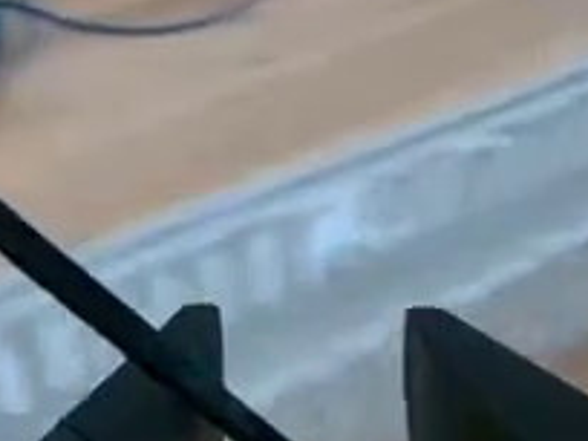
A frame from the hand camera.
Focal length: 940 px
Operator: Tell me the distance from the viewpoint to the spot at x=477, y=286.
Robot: ~22.4 cm
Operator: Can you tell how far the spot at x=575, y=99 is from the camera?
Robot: ~29.3 cm
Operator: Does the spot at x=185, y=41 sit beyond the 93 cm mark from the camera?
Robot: nope
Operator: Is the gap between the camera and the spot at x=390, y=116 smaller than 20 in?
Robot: yep
